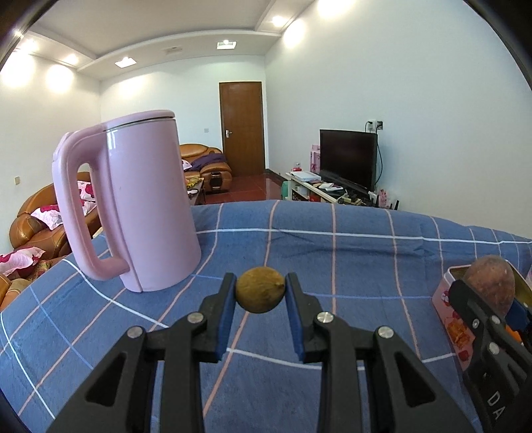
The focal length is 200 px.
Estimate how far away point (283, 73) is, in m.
2.705
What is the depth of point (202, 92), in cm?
336.9
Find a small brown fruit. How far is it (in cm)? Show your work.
Pixel: (260, 290)
Endpoints: (260, 266), (260, 313)
Apparent span = 313 − 266 = 47 px
True span ≈ 2.6 cm
Distance = focal length × true span ÷ apparent span = 200 × 2.6 ÷ 47 = 11.1 cm
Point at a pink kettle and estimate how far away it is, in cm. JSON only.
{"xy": [146, 203], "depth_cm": 19.7}
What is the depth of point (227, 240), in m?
0.312
